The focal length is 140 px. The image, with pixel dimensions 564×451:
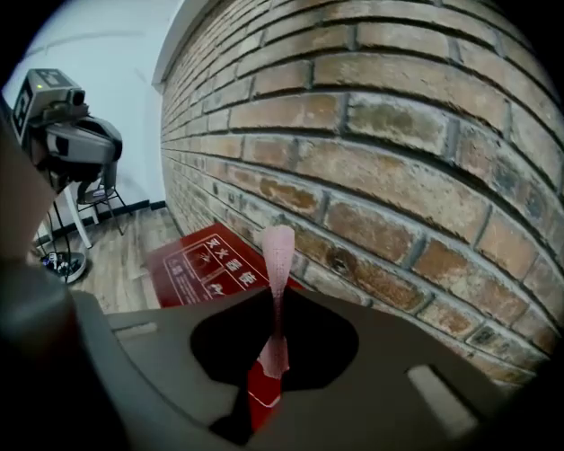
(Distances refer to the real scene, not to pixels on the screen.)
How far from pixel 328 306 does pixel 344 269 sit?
0.437ft

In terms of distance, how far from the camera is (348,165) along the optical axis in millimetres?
138

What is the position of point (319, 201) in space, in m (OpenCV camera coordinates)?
(0.050, -0.032, 0.176)

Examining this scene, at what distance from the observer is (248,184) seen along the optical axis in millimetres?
257

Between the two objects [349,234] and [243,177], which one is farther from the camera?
[243,177]

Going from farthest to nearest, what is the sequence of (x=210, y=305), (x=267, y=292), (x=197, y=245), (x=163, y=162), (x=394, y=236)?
(x=163, y=162), (x=197, y=245), (x=394, y=236), (x=267, y=292), (x=210, y=305)

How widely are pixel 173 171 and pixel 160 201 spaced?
0.986 metres

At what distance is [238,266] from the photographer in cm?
23.1

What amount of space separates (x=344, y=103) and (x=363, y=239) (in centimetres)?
16.3

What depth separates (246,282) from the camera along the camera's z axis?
20.6 centimetres

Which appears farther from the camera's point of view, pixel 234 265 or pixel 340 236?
pixel 234 265

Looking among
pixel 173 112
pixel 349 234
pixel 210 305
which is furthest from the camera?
pixel 173 112

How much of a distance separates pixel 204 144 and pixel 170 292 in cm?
39.5

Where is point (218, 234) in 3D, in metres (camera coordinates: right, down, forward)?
(-0.146, 0.022, 0.296)

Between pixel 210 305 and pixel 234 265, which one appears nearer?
pixel 210 305

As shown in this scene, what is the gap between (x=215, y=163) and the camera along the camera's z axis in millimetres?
318

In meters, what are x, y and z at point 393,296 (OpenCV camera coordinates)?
(0.150, 0.097, 0.140)

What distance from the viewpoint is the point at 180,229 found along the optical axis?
1.016m

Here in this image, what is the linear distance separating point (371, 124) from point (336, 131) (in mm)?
40

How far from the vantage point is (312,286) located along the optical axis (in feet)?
0.756

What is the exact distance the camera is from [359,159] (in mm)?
128

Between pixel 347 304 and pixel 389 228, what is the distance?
0.364 feet

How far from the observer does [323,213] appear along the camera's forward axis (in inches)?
6.97
